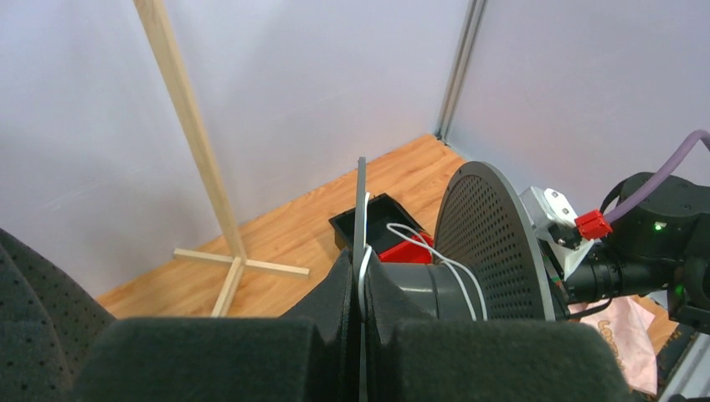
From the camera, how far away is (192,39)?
497 millimetres

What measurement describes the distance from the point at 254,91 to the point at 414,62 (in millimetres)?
392

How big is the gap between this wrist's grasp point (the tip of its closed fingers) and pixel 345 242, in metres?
0.555

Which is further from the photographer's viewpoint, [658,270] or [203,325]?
[658,270]

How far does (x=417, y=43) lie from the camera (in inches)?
31.02

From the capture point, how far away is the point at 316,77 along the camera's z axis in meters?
0.677

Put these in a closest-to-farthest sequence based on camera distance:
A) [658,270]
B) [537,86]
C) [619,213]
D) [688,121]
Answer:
[619,213], [658,270], [688,121], [537,86]

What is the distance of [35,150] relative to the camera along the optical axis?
0.461m

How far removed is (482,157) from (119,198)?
0.853 m

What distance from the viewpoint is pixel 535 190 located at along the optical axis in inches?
12.36

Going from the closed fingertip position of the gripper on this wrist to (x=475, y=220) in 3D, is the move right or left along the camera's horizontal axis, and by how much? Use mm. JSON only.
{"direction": "right", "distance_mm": 58}

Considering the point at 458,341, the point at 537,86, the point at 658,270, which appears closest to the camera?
the point at 458,341

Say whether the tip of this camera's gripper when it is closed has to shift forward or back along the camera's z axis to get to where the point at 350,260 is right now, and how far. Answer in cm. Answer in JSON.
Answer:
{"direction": "back", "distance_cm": 2.8}

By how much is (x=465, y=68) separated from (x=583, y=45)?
0.288 metres

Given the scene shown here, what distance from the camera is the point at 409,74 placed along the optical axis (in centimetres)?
84.0

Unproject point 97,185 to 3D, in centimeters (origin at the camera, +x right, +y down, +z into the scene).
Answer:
(-40.0, -2.9, 54.1)

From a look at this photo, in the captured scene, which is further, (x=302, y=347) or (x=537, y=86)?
(x=537, y=86)

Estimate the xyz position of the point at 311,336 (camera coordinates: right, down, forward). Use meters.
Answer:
(-0.005, 0.014, 0.039)

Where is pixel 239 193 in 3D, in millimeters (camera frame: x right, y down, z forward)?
(-249, -22, 735)

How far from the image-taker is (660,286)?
13.26 inches

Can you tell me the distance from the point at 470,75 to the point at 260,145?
0.565m

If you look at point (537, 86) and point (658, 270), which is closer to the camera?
point (658, 270)

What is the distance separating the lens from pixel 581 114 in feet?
2.433

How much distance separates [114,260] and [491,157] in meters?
0.892

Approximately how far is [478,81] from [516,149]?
0.196 metres

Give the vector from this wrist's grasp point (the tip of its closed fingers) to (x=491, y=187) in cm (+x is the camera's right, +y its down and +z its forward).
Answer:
(6.0, -2.6, 1.5)

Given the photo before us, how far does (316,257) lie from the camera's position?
29.70 inches
